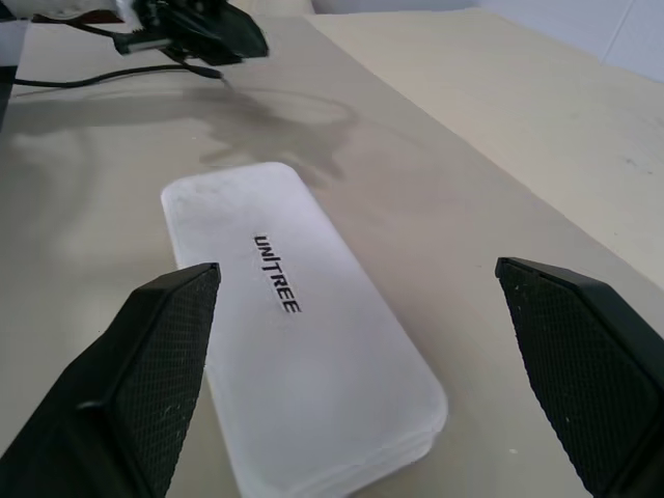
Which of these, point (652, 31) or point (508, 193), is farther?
point (652, 31)

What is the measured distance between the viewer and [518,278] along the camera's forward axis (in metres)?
0.093

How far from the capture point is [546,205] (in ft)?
1.097

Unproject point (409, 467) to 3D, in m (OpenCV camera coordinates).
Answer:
(0.034, 0.089, 0.162)

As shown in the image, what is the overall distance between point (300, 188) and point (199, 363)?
0.218m

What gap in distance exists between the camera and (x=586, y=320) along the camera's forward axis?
68 mm

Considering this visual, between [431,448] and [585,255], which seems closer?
[431,448]

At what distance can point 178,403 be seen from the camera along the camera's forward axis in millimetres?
73

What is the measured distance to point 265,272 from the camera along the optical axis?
0.224 m

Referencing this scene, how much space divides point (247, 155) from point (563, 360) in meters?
0.325

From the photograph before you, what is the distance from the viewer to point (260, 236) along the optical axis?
246 millimetres

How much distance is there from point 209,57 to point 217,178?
0.298 feet

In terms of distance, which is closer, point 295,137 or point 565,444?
point 565,444

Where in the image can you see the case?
[301,342]

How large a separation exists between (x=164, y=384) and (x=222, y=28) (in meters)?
0.272

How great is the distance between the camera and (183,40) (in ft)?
0.936

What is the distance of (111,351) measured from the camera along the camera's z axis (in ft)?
0.198

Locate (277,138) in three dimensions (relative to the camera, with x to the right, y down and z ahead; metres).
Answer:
(-0.046, -0.103, 0.386)
